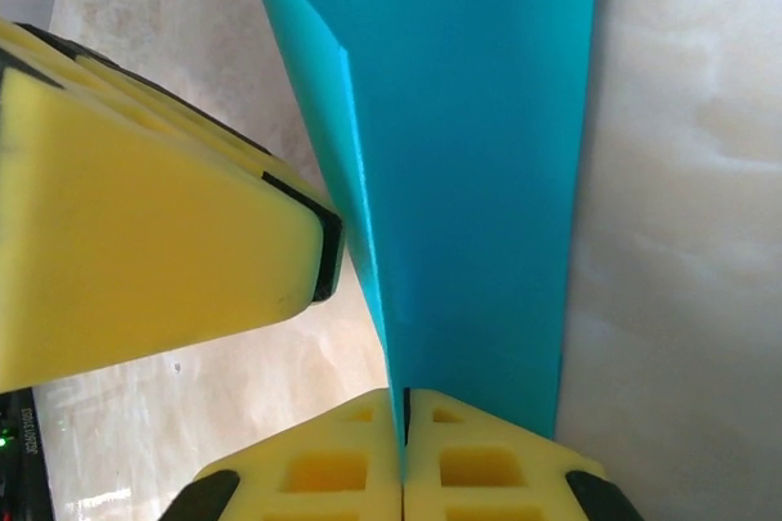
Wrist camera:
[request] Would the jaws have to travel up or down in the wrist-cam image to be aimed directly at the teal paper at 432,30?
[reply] up
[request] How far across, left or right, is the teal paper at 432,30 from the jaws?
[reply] 0.5 centimetres to the right
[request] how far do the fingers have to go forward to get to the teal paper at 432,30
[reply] 3.4 centimetres
